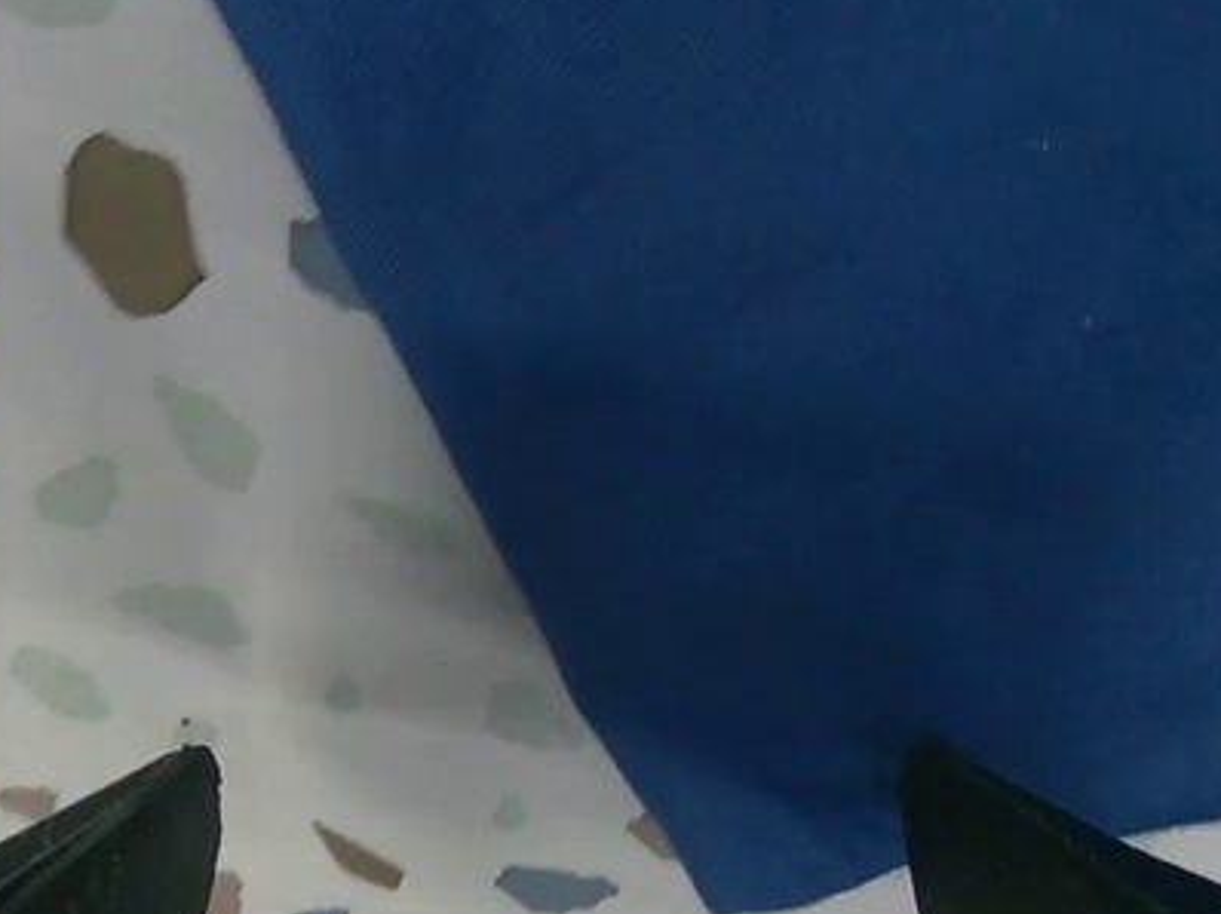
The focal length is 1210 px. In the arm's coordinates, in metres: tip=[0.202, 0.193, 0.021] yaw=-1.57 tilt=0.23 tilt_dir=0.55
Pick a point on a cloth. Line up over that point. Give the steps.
Cloth: at (952, 308)
Going straight down, the gripper lands at: (569, 722)
Offset right in the image: about 0.036 m
Offset up in the image: about 0.062 m
Image right, in the arm's axes = (cos(yaw), sin(yaw)) = (cos(-1.57), sin(-1.57)) = (0.001, -1.000)
Image up, in the arm's axes = (-sin(yaw), cos(yaw)) = (1.000, 0.001)
Move = offset right * image right + offset up * image up = 0.036 * (0.001, -1.000) + 0.062 * (1.000, 0.001) = (0.062, -0.036) m
Goal = tip + move = (0.202, 0.193) + (0.062, -0.036) = (0.264, 0.157) m
Length of the move = sqrt(0.062^2 + (-0.036)^2) = 0.072 m
Lined up before moving (within 0.02 m)? 0.072 >= 0.02, so no
